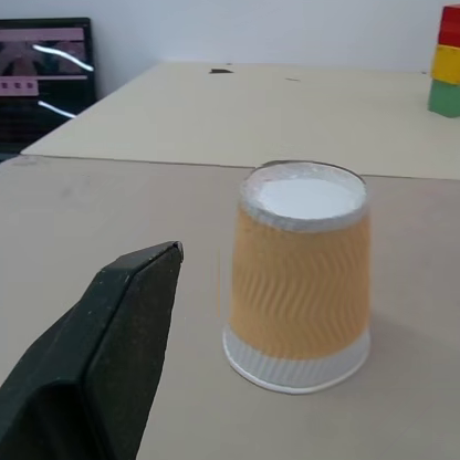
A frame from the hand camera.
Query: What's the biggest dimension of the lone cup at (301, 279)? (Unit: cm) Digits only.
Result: 10
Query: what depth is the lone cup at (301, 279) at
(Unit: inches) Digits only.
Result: 7
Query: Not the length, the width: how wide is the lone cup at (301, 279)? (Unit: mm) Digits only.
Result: 60
